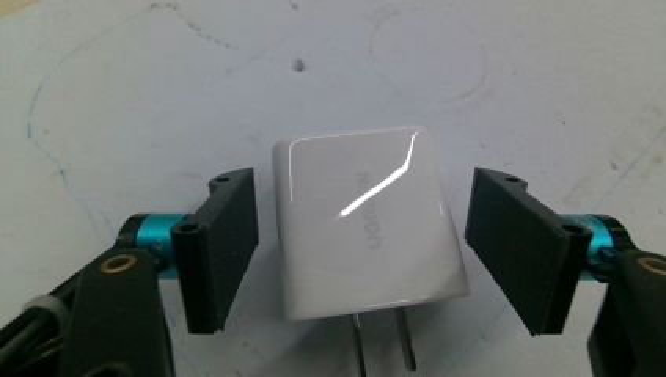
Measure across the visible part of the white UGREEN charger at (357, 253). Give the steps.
Physical size ~ 4.0 cm
Endpoints: (283, 260), (457, 244)
Size in the image = sqrt((457 - 283)**2 + (260 - 244)**2) = 175 px
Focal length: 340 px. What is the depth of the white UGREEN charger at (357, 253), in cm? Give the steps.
Distance = focal length * physical size / size in the image = 340 * 4.0 / 175 = 7.8 cm
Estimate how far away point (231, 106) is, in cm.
12.9
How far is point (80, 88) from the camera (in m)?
0.128
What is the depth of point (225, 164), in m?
0.120
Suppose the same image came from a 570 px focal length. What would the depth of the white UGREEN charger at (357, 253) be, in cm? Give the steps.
Distance = focal length * physical size / size in the image = 570 * 4.0 / 175 = 13.0 cm
